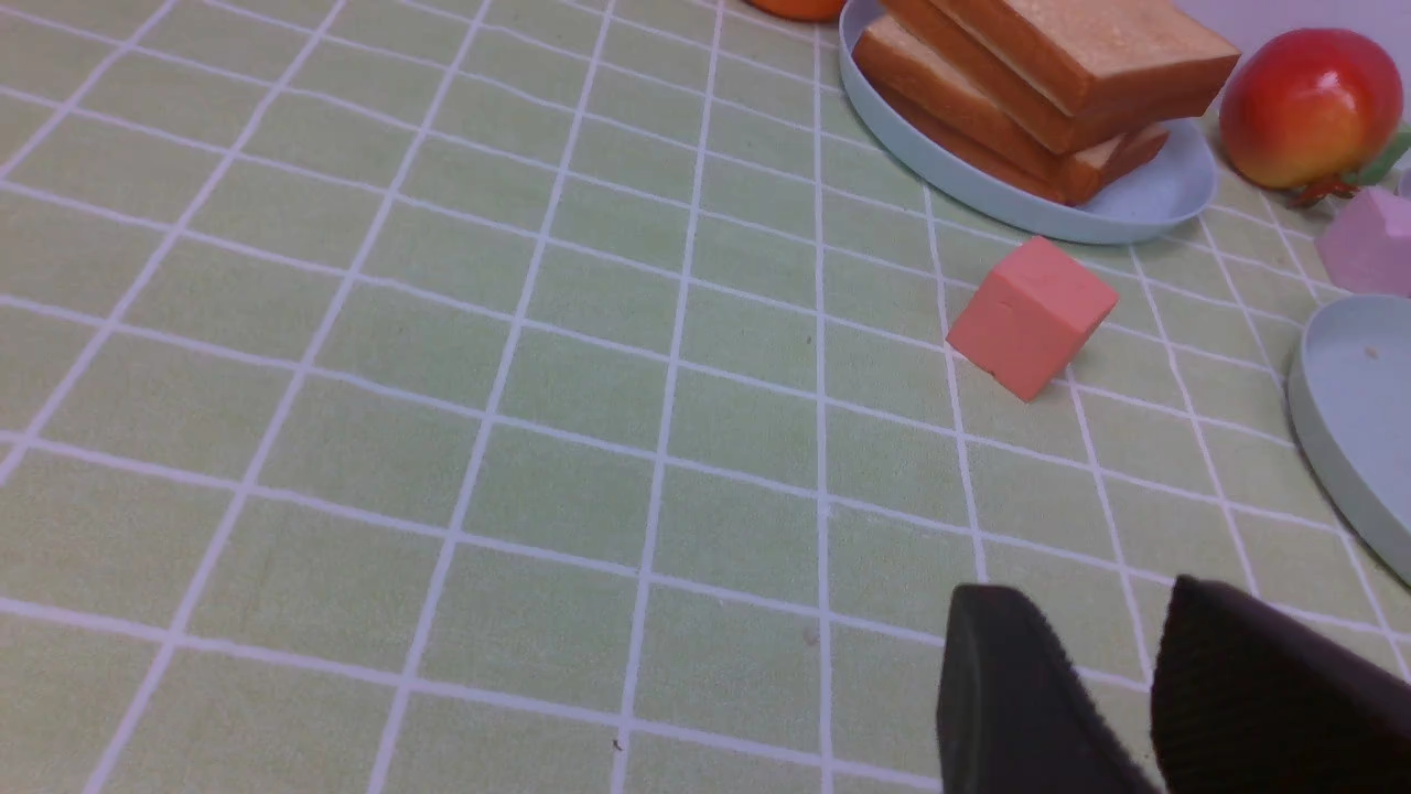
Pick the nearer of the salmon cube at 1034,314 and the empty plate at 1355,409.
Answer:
The salmon cube
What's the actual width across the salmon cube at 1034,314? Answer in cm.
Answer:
Roughly 4 centimeters
